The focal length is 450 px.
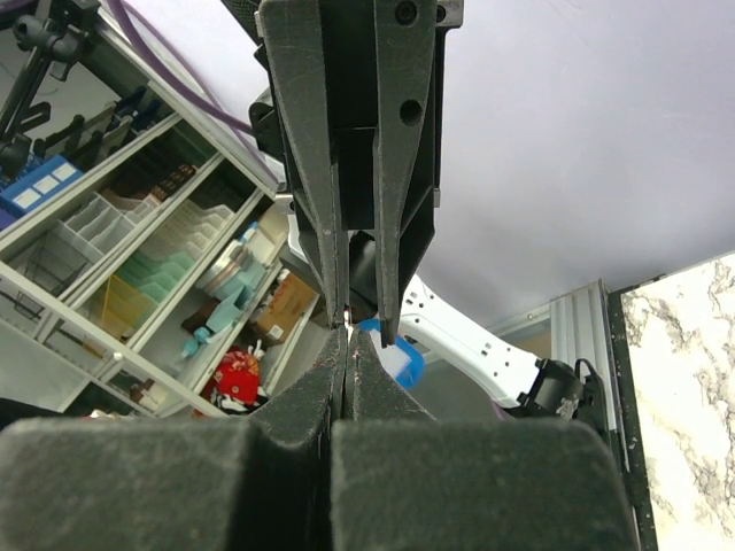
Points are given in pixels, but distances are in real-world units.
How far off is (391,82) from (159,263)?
7.753 ft

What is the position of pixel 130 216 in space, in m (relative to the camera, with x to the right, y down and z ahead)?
(-1.191, -0.305, 2.219)

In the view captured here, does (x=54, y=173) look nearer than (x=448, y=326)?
No

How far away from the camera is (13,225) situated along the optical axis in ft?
5.858

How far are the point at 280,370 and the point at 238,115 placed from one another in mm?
1764

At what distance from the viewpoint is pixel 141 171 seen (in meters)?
2.402

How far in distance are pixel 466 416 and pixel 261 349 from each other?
5.554ft

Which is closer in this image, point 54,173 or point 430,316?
point 430,316

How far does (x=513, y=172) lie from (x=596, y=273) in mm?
240

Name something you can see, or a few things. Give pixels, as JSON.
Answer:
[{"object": "tag", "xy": [399, 359]}]

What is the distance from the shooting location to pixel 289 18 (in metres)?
0.156

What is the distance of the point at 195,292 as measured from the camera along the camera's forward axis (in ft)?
8.021

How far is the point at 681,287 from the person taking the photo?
643 millimetres

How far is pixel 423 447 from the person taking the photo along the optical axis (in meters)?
0.032

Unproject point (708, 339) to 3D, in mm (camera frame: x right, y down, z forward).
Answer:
(427, 78, 563)

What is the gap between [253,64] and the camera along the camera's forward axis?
0.667 m

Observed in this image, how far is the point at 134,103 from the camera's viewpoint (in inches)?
105.20
